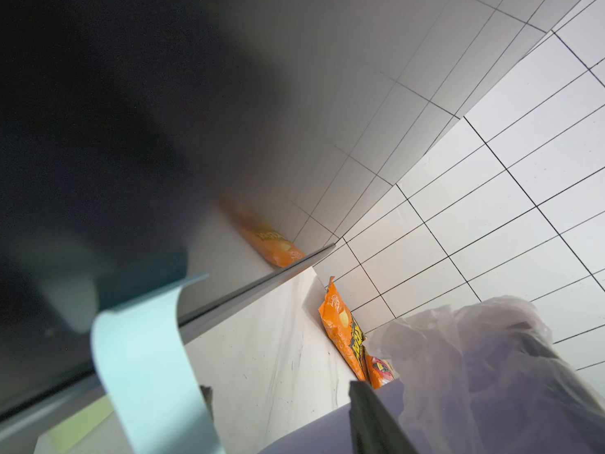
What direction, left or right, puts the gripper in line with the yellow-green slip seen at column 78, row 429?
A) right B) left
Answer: B
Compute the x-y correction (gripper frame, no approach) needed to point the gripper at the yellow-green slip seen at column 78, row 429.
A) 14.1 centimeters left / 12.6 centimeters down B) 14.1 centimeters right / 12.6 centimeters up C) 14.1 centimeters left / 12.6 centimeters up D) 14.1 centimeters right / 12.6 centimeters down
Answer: A
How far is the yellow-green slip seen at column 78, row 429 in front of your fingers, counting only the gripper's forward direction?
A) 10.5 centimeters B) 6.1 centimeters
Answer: B
